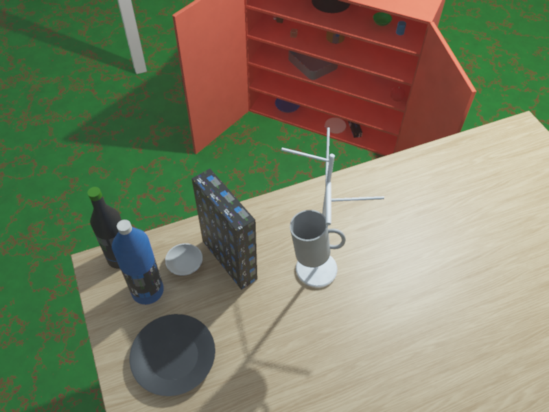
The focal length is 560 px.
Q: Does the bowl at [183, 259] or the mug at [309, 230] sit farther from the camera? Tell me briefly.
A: Looks like the bowl.
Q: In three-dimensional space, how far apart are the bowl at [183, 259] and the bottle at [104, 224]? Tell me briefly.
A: Approximately 26 cm.
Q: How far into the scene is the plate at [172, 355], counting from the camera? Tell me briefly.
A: 142 cm, roughly.
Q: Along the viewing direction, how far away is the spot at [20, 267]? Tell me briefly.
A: I'd estimate 231 cm.
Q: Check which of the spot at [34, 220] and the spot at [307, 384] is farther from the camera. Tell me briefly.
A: Looks like the spot at [34, 220].
